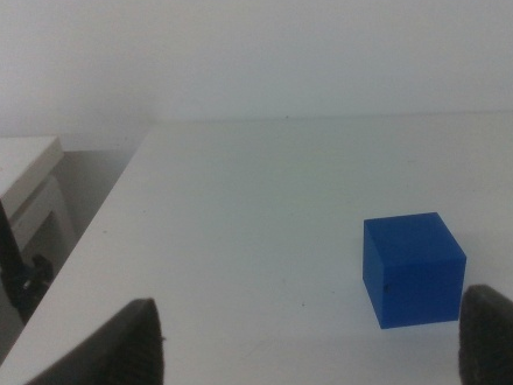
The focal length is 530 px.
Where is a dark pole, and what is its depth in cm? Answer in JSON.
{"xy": [19, 274], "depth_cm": 48.4}
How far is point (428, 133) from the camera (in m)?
0.589
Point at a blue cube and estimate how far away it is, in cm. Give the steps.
Pixel: (415, 257)
Edge pixels: (409, 216), (420, 323)
Apparent size = √((420 - 409)² + (323 - 216)²) = 108 px
Actual size ≈ 6.8 cm
Distance from the camera = focal length · actual size / apparent size = 530 · 6.8 / 108 = 33.4 cm
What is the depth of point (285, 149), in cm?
57.4
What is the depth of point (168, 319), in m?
0.353
